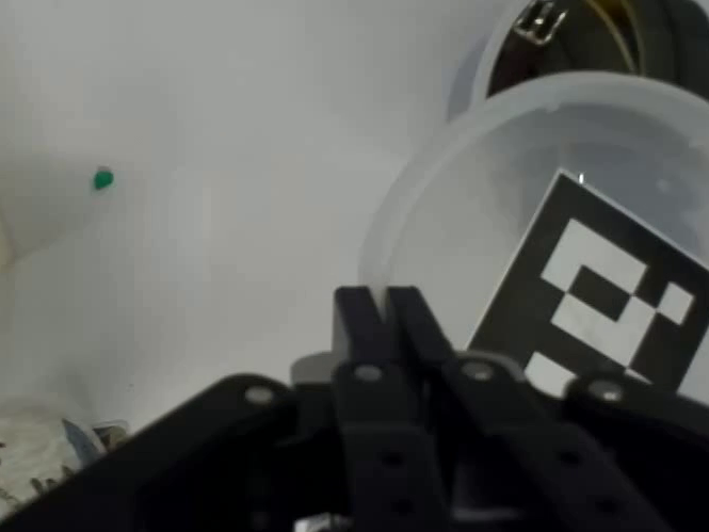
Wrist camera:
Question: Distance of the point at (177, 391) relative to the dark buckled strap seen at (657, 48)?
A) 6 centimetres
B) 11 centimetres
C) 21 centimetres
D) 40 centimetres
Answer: C)

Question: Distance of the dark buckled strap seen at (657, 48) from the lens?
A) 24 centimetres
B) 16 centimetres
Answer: A)

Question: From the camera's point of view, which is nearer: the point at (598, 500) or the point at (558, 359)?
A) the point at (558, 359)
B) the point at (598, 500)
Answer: B)

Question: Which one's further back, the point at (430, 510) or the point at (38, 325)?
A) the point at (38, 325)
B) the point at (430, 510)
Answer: A)

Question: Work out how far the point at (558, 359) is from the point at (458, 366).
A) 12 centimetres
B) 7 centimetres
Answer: B)

